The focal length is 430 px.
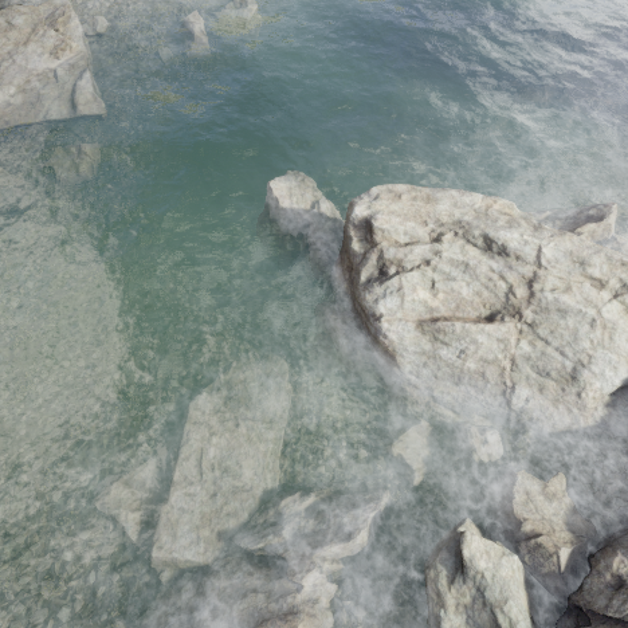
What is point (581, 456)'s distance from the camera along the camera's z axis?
9037 millimetres

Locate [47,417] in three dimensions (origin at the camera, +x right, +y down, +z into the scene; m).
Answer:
(-5.81, 2.24, 9.03)

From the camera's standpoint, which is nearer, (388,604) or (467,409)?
(388,604)

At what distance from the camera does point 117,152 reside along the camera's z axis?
1260 cm

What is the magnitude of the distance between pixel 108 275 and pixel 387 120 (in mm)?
11102

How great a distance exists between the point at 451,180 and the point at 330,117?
4778mm

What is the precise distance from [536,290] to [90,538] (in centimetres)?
976

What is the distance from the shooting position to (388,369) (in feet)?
30.7

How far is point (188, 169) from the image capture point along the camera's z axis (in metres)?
12.9

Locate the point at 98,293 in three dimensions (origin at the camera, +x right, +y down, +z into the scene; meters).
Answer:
(-5.58, -0.55, 10.61)

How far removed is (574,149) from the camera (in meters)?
15.3

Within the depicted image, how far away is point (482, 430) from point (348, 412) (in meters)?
2.75

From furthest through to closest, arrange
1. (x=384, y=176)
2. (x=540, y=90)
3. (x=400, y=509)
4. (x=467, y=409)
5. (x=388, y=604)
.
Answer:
1. (x=540, y=90)
2. (x=384, y=176)
3. (x=467, y=409)
4. (x=400, y=509)
5. (x=388, y=604)

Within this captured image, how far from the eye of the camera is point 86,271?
1080 centimetres

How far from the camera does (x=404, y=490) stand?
8.95 metres

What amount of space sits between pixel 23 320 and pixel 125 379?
9.95 ft

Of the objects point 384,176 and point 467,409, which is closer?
point 467,409

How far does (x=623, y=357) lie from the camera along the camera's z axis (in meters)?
9.04

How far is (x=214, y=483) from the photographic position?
8.57m

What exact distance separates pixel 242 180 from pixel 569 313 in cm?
935

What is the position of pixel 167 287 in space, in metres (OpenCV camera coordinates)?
(-3.92, -0.71, 11.03)

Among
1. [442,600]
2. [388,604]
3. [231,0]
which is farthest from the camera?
[231,0]

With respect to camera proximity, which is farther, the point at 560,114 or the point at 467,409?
the point at 560,114
